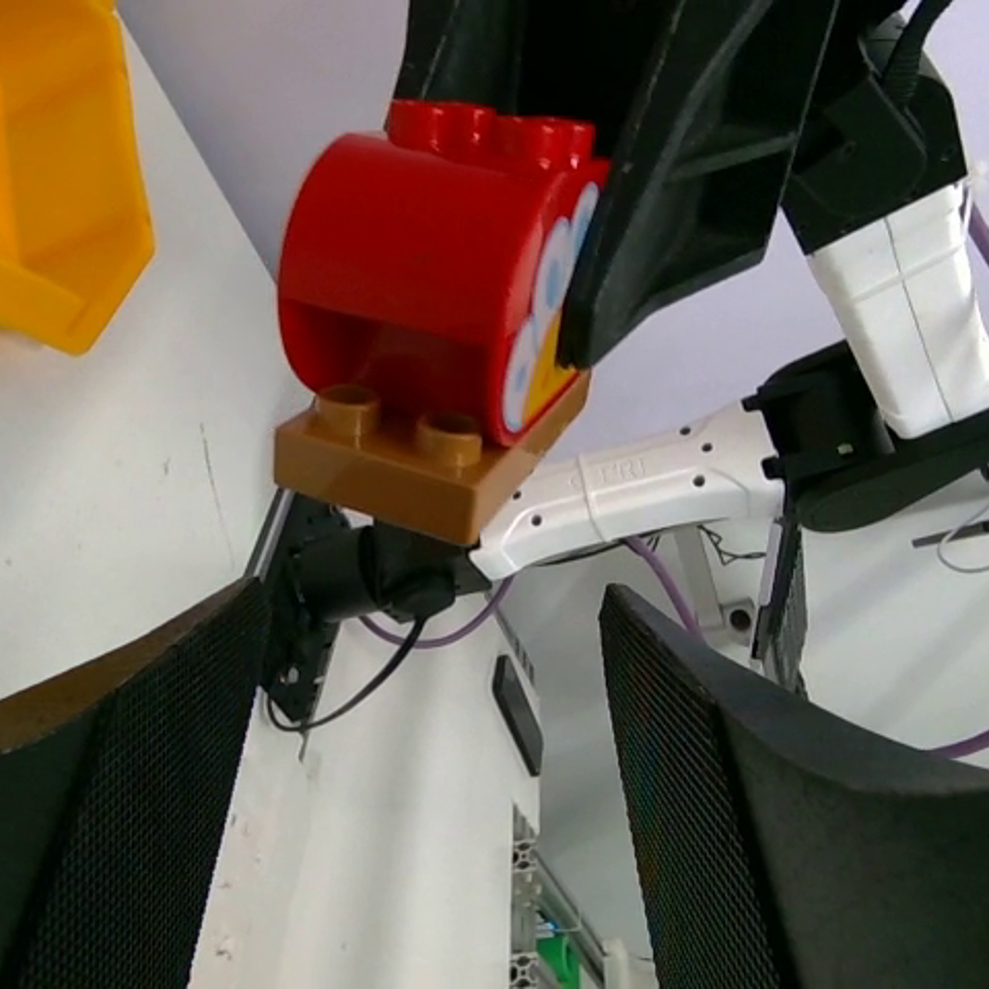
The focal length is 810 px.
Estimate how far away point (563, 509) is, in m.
0.51
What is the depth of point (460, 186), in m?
0.10
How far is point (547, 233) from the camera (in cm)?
10.0
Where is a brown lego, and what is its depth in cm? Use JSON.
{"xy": [425, 474], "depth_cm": 10.6}
